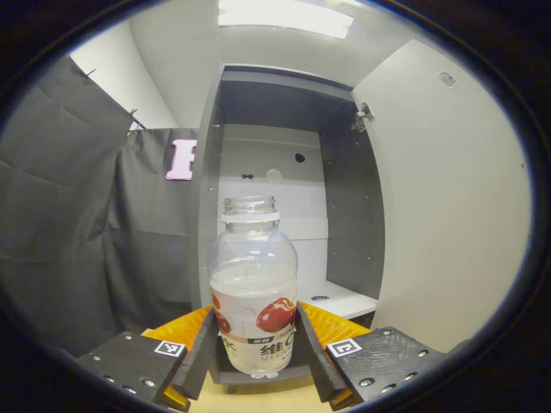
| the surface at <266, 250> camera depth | 0.101 metres. |
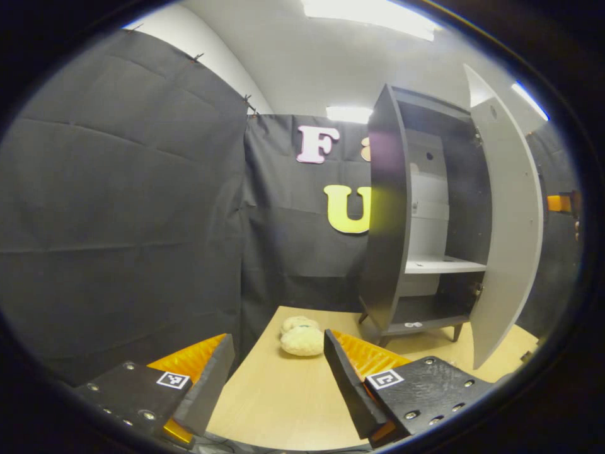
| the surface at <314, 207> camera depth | 0.919 metres. |
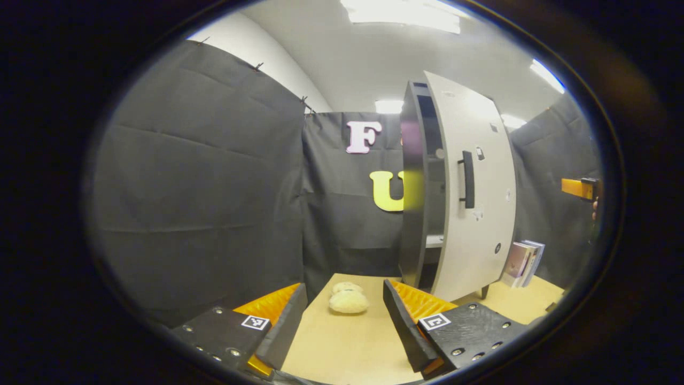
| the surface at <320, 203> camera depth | 0.895 metres. |
